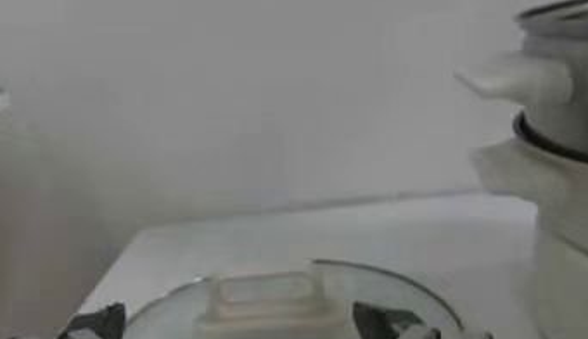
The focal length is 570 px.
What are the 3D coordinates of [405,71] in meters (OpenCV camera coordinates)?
(0.125, -0.113, 0.684)

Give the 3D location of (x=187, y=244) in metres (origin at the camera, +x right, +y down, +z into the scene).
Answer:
(-0.128, 0.090, 0.666)

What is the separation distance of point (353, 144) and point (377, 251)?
166 millimetres

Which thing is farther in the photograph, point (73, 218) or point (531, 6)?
point (73, 218)

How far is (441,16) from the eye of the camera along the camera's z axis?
665 mm

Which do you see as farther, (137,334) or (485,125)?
(485,125)

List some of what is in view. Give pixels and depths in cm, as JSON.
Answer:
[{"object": "cover", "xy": [284, 301], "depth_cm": 44.0}]

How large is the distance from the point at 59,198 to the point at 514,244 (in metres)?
0.565

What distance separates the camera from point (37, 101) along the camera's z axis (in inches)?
28.50

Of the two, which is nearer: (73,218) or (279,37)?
(279,37)

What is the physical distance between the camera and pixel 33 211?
764 mm

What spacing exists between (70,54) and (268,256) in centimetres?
37.0

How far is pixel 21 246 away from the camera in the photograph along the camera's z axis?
2.556ft

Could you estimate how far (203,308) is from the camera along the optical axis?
0.511m

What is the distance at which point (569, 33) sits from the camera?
31.8 cm

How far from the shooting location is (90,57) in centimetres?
70.5

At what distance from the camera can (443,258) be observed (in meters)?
0.557

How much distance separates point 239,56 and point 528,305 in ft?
1.354
